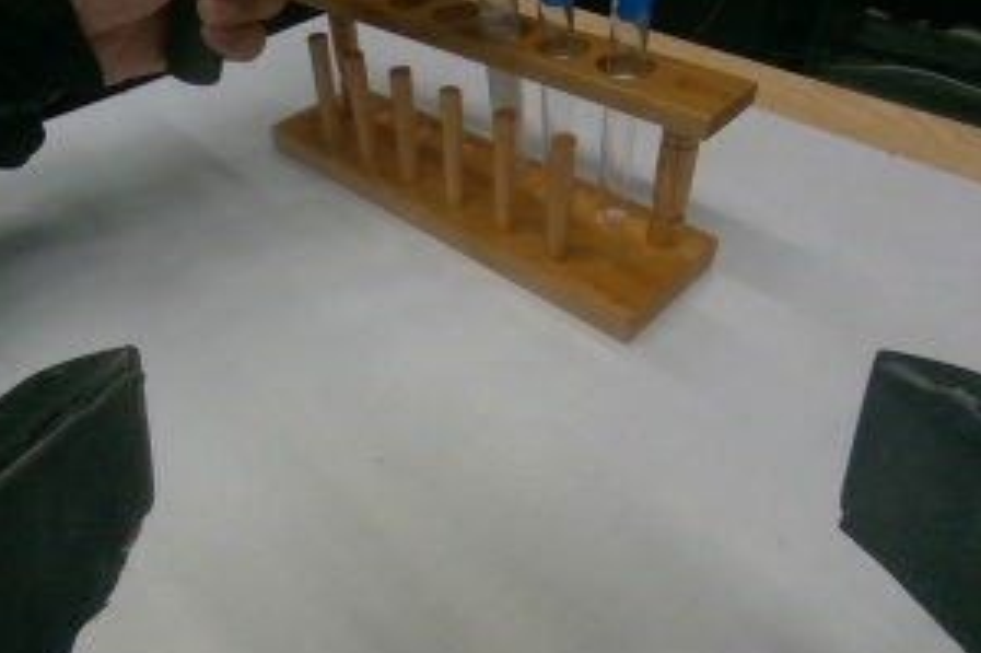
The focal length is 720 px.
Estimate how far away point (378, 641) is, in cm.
20.9
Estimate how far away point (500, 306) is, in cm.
30.8
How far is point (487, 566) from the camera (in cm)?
22.3
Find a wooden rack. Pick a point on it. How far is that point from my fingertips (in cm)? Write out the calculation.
Where the fingertips would meet: pixel (478, 375), depth ≈ 11.2 cm
Wooden rack: pixel (506, 208), depth ≈ 30.9 cm
Ahead = object depth - fingertip depth = 30.9 - 11.2 = 19.7 cm
Right of the fingertips ≈ 2.8 cm
Down from the fingertips ≈ -6.1 cm
Total distance = √(ahead² + right² + down²) = √(19.7² + 2.8² + (-6.1)²) = 20.8 cm
